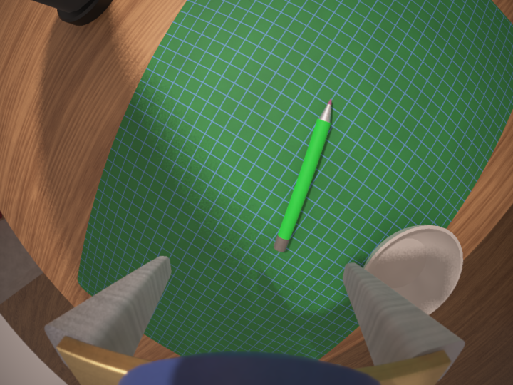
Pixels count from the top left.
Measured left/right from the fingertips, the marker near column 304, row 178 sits 3.7 cm to the right.
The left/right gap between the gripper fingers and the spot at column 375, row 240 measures 11.2 cm to the right.
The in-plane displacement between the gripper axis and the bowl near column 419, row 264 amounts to 16.8 cm to the right and 6.8 cm down.
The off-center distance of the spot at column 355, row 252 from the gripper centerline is 9.4 cm to the right.
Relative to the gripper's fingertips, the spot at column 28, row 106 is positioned 32.0 cm to the left, 11.5 cm up and 15.6 cm forward.
